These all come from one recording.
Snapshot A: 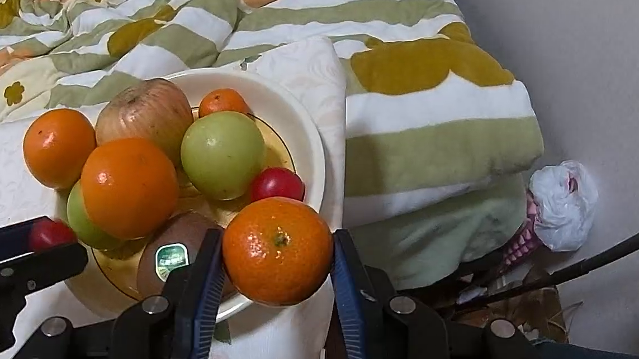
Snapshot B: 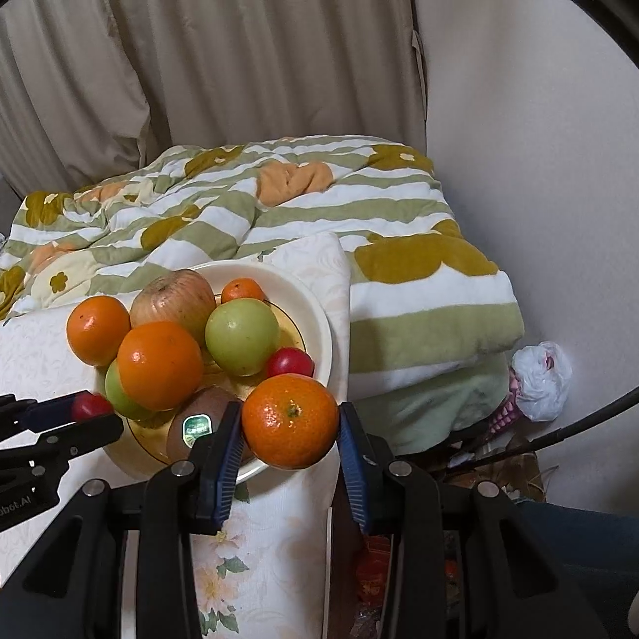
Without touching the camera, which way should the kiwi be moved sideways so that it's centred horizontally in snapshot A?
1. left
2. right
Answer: 2
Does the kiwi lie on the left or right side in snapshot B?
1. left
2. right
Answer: 1
